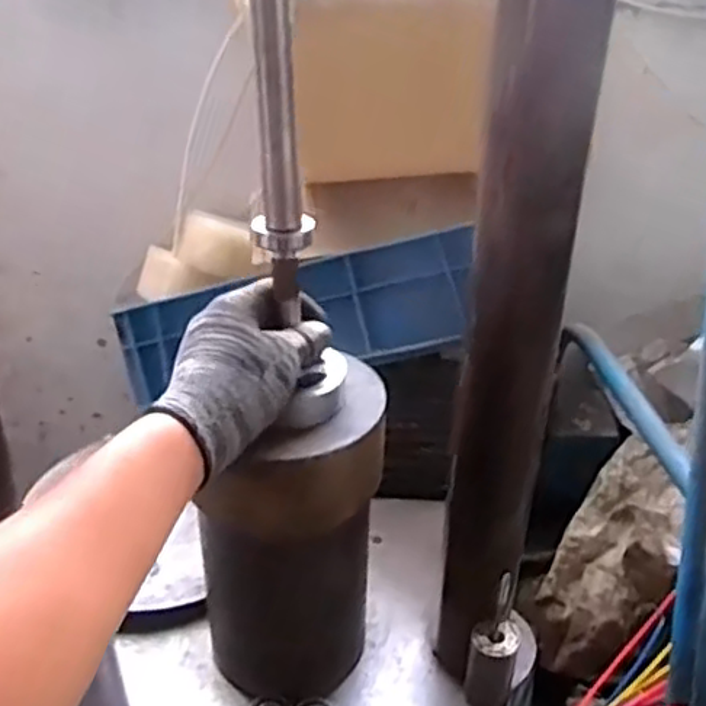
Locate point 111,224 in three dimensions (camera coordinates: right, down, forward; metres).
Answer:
(-0.322, -0.173, 1.173)

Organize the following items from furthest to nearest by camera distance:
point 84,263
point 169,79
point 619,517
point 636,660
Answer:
1. point 84,263
2. point 169,79
3. point 619,517
4. point 636,660

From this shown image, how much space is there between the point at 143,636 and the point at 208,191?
0.559 meters

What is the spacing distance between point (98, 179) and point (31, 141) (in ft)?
0.312

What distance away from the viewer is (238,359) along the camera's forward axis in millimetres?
521

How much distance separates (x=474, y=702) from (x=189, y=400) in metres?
0.373

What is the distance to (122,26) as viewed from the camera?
1052mm

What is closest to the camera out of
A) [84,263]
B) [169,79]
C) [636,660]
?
[636,660]

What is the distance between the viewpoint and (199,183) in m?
1.070

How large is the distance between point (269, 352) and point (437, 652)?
348 millimetres

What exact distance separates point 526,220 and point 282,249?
155mm

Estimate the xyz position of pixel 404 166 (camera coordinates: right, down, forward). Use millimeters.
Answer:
(59, -204, 926)

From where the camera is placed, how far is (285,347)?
1.762ft

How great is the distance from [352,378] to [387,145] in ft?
1.263

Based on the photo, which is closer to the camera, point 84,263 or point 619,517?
point 619,517

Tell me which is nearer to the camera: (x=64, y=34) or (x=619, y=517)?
(x=619, y=517)

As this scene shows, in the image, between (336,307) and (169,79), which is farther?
(169,79)

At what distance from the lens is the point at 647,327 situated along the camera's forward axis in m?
1.180

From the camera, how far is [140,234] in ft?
3.830

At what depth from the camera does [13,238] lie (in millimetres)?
1213

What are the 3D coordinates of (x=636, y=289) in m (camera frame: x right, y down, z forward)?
(0.407, -0.090, 1.174)

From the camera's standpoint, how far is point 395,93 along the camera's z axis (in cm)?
90.0

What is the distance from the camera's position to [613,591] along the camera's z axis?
818mm
